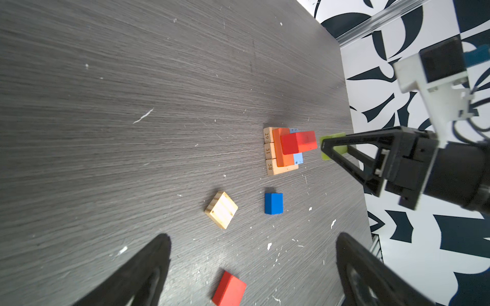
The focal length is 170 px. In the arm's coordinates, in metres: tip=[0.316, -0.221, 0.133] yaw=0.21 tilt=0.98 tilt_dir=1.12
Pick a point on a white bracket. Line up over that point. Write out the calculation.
White bracket: at (434, 92)
Where the gripper would land: (172, 221)
Gap right in the picture ≈ 0.161 m
Gap up in the picture ≈ 0.112 m
Picture right, in the arm's axes = (cos(yaw), sin(yaw)) = (cos(0.21), sin(0.21)) = (0.978, 0.208)
Picture up, in the arm's axes = (-sin(yaw), cos(yaw)) = (-0.208, 0.978)
Move = gap right × picture right + gap up × picture up = 0.161 × (0.978, 0.208) + 0.112 × (-0.208, 0.978) = (0.134, 0.143) m
New position = tip + move = (0.316, -0.221) + (0.134, 0.143) = (0.450, -0.078) m
Distance to move = √(0.134² + 0.143²) = 0.196 m
Already lined up (within 0.02 m)? 0.196 ≥ 0.02, so no
